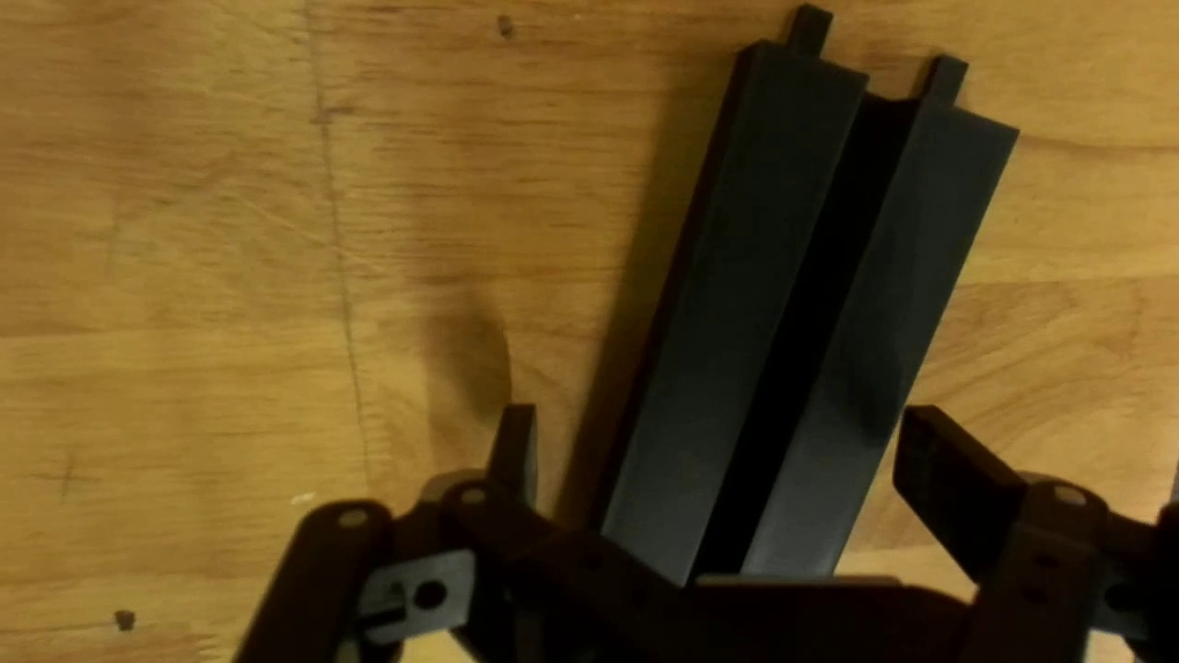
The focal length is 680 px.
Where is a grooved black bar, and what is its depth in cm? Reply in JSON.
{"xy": [796, 95], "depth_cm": 14.4}
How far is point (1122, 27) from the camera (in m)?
0.163
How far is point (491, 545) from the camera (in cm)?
10.1
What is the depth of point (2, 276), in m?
0.147
